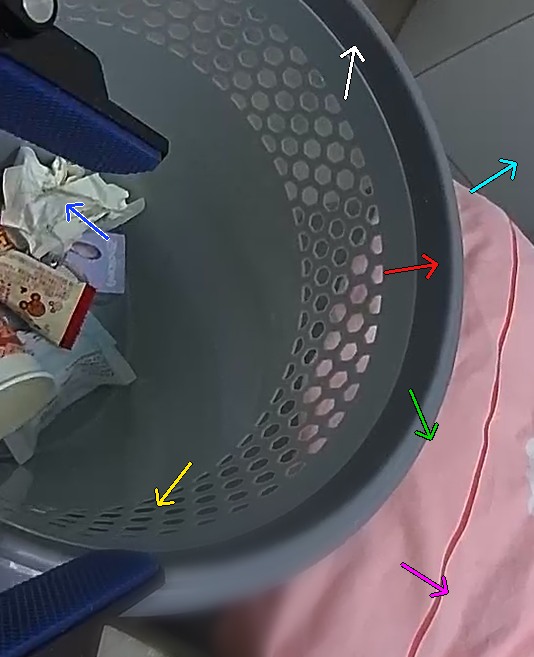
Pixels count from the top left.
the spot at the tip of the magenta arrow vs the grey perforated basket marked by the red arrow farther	spot at the tip of the magenta arrow
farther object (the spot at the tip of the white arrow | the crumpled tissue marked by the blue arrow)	crumpled tissue marked by the blue arrow
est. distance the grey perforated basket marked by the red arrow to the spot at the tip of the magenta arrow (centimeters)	23.1
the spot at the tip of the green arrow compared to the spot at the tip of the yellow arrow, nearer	spot at the tip of the yellow arrow
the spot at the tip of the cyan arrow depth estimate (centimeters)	125.8
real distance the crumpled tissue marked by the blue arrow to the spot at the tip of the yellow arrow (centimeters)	19.8
